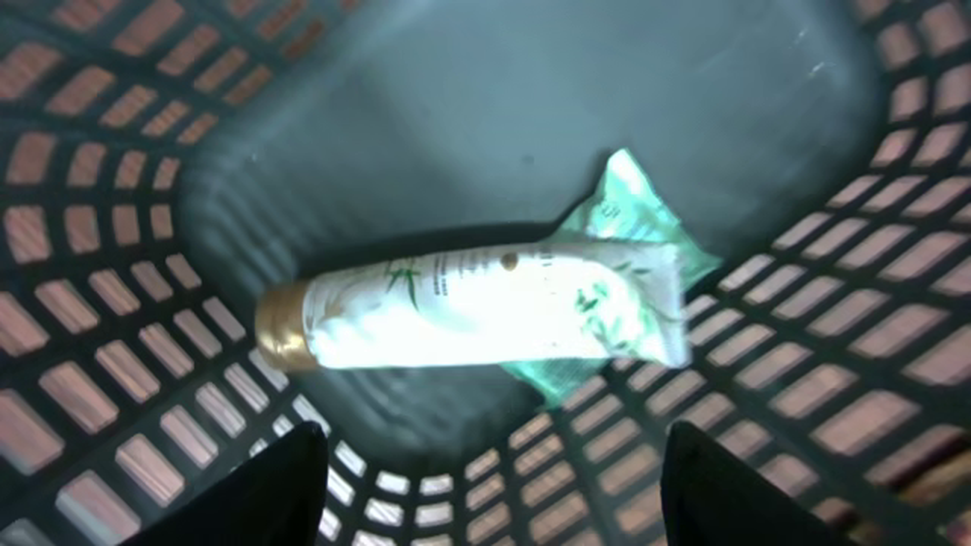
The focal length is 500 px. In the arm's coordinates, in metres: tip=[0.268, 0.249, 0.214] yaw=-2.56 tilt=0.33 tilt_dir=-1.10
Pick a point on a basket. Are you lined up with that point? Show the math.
Basket: at (254, 143)
Where the gripper would land: (474, 307)
Offset right in the picture ≈ -0.119 m
Offset up in the picture ≈ 0.081 m
Picture right, in the arm's axes = (cos(yaw), sin(yaw)) = (cos(-2.56), sin(-2.56)) = (-0.836, -0.549)
Picture up, in the arm's axes = (-sin(yaw), cos(yaw)) = (0.549, -0.836)
Move = offset right × picture right + offset up × picture up = -0.119 × (-0.836, -0.549) + 0.081 × (0.549, -0.836) = (0.144, -0.002) m
Target = tip + move = (0.268, 0.249) + (0.144, -0.002) = (0.412, 0.247) m
Length of the move = √(0.144² + (-0.002)²) = 0.144 m
Lined up (within 0.02 m)? 0.144 ≥ 0.02, so no
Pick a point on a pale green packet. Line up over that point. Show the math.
Pale green packet: at (625, 214)
Where the gripper would land: (474, 307)
Offset right in the picture ≈ 0.083 m
Offset up in the picture ≈ 0.044 m
Picture right, in the arm's axes = (cos(yaw), sin(yaw)) = (cos(-2.56), sin(-2.56)) = (-0.836, -0.549)
Picture up, in the arm's axes = (-sin(yaw), cos(yaw)) = (0.549, -0.836)
Move = offset right × picture right + offset up × picture up = 0.083 × (-0.836, -0.549) + 0.044 × (0.549, -0.836) = (-0.045, -0.082) m
Target = tip + move = (0.268, 0.249) + (-0.045, -0.082) = (0.223, 0.167) m
Length of the move = √((-0.045)² + (-0.082)²) = 0.094 m
Lined up before the move (within 0.02 m)? 0.094 ≥ 0.02, so no
